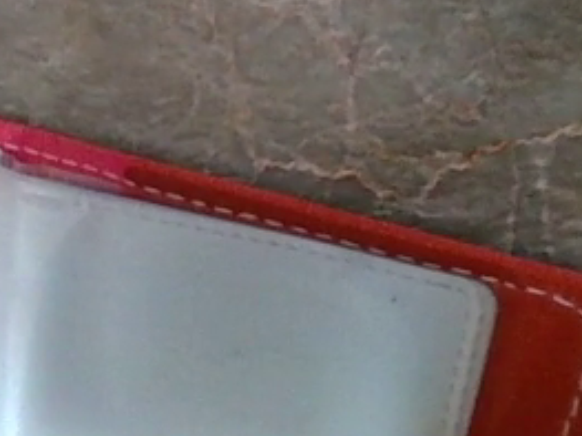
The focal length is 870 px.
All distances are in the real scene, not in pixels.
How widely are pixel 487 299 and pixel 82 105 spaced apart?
5.4 centimetres

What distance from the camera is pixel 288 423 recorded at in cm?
10.5

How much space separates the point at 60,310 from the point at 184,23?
0.129 ft

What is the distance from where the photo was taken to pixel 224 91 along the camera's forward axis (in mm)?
101

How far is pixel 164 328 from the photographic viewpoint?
0.10m

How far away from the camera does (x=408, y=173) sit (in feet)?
0.32

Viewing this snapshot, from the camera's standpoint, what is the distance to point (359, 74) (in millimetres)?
97

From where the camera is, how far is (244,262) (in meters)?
0.10

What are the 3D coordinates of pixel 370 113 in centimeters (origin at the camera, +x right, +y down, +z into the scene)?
(0.9, -1.2, 9.8)

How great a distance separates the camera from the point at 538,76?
3.65 inches

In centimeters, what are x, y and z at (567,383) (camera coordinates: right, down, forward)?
(3.0, 1.8, 10.0)

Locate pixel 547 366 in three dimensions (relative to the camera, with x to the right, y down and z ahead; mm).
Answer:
(28, 16, 99)

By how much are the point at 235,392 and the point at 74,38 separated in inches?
1.87

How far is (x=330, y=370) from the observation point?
10.3cm

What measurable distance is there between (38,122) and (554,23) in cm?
6.3

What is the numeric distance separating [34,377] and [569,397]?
6.5cm

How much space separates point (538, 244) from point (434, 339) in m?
0.01

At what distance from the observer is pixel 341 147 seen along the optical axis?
10.0 centimetres
